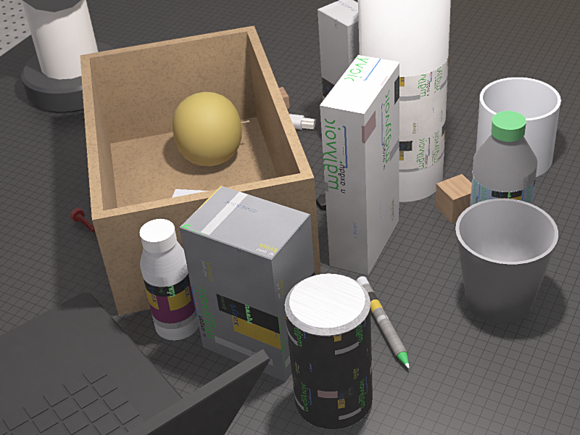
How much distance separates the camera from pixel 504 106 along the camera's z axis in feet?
3.351

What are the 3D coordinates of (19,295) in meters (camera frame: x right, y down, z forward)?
(-0.269, 0.077, 0.905)

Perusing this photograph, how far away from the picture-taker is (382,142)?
2.735ft

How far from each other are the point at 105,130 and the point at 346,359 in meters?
0.483

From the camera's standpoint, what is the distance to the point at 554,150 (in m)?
1.023

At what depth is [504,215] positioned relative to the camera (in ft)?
2.741

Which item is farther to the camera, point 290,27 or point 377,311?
point 290,27

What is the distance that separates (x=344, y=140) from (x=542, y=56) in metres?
0.495

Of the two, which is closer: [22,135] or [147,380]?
[147,380]

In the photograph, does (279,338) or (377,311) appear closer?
(279,338)

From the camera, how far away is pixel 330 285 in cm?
70.9

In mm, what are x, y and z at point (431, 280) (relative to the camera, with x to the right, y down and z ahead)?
(137, 61, 879)

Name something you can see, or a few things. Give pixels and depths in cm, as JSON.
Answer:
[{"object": "marker", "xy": [385, 323], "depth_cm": 82.5}, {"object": "box", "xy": [246, 273], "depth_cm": 72.9}]

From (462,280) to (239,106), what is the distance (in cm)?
37.3

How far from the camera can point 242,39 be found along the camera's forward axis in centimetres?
104.3

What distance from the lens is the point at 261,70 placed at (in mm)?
973

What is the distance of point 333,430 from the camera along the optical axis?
752 mm

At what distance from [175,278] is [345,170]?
7.06 inches
